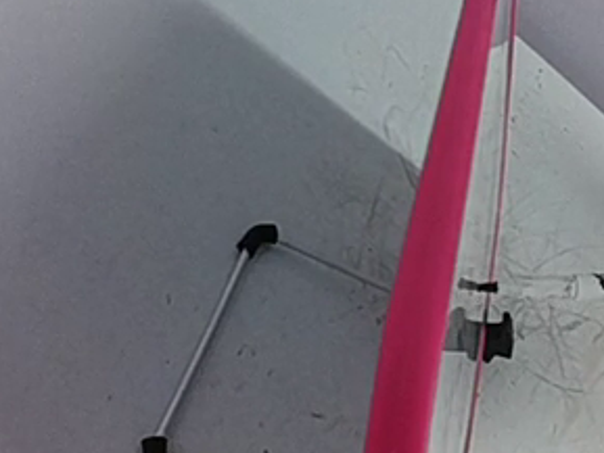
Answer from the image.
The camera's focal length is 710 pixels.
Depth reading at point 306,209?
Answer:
~0.433m
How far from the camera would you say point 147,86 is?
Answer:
~0.432m
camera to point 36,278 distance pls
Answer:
~0.333m
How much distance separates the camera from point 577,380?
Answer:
~0.448m
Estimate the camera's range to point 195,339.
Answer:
~0.354m
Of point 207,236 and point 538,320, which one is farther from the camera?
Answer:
point 538,320
